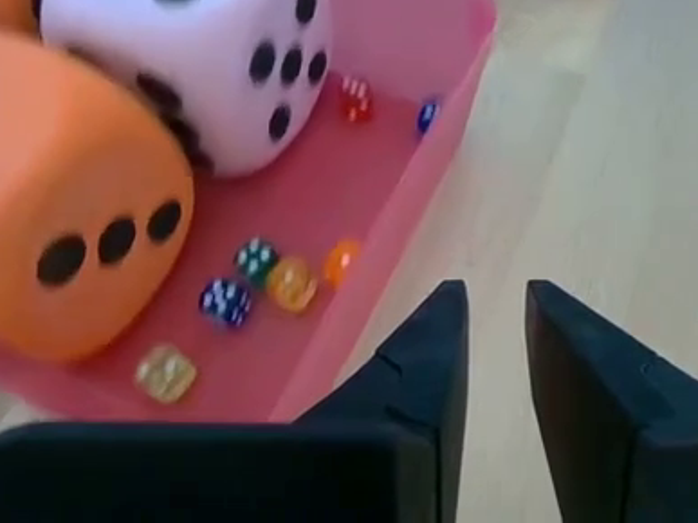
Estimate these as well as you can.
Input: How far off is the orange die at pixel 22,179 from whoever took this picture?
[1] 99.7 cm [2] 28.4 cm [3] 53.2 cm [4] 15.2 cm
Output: [4]
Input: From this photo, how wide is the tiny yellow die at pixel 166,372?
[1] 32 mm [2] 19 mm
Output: [2]
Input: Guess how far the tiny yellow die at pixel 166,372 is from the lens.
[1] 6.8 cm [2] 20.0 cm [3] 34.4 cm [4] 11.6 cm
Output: [2]
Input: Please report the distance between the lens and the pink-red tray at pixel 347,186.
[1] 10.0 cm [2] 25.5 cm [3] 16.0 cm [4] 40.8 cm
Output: [2]
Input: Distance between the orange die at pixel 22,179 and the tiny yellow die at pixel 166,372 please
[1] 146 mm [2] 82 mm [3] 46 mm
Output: [2]
